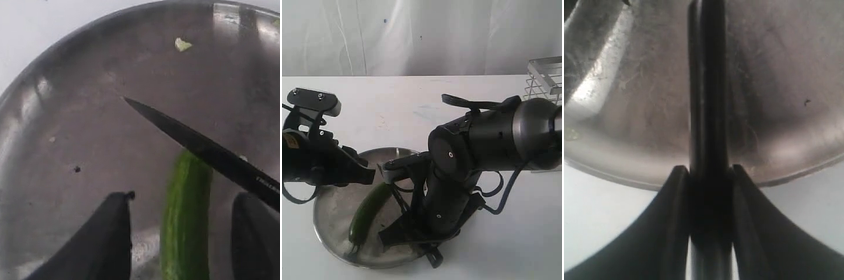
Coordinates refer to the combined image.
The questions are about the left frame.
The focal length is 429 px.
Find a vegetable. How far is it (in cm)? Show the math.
Location: (186, 261)
Edge pixels: (160, 247), (207, 244)
Apparent span = sqrt((207 - 160)^2 + (247 - 244)^2) = 47 px
True span ≈ 2.3 cm
Distance = focal length * true span / apparent span = 429 * 2.3 / 47 = 21.0 cm
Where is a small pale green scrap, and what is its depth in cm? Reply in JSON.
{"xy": [182, 45], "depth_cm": 27.5}
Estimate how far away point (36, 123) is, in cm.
24.0
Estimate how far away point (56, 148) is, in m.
0.239
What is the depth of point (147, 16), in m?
0.273
